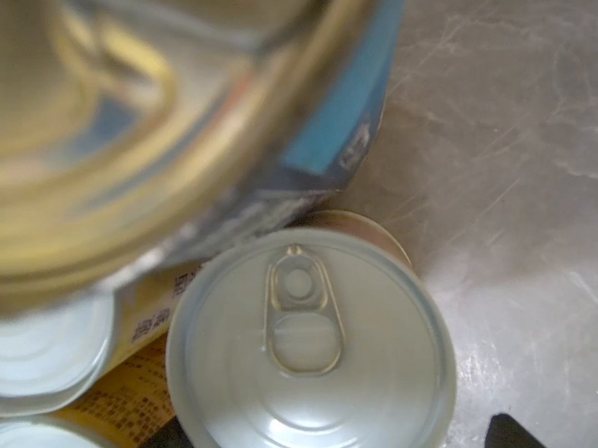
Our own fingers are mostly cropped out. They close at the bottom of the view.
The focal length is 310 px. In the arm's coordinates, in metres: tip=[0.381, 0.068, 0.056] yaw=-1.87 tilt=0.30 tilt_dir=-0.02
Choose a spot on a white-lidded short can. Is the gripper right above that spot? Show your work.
White-lidded short can: at (311, 358)
Spot straight below the gripper: (337, 430)
Error right in the image ≈ -0.007 m
Error up in the image ≈ 0.025 m
Image right, in the arm's axes = (cos(yaw), sin(yaw)) = (cos(-1.87), sin(-1.87)) = (-0.295, -0.956)
Image up, in the arm's axes = (-sin(yaw), cos(yaw)) = (0.956, -0.295)
Move = error right × image right + error up × image up = -0.007 × (-0.295, -0.956) + 0.025 × (0.956, -0.295) = (0.026, -0.001) m
Goal = tip + move = (0.381, 0.068) + (0.026, -0.001) = (0.407, 0.067) m
Length of the move = √(0.026² + (-0.001)²) = 0.026 m
Lined up (within 0.02 m)? 0.026 ≥ 0.02, so no
